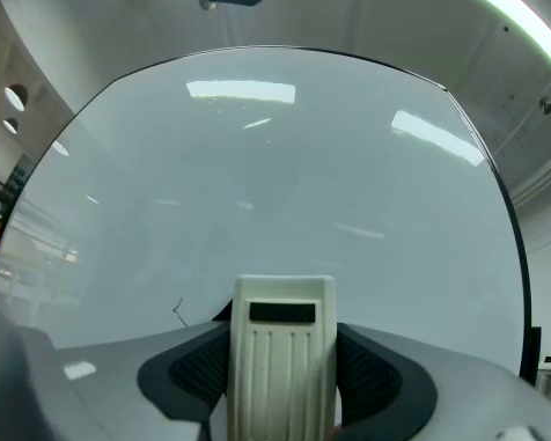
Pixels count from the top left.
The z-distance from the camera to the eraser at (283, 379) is 6.1 centimetres.
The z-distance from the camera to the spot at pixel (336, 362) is 6.4 centimetres.
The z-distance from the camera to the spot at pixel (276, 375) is 6.2 centimetres.
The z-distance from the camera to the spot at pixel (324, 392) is 5.5 centimetres.
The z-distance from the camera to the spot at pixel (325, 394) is 5.5 centimetres.
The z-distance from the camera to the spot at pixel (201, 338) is 6.0 centimetres.
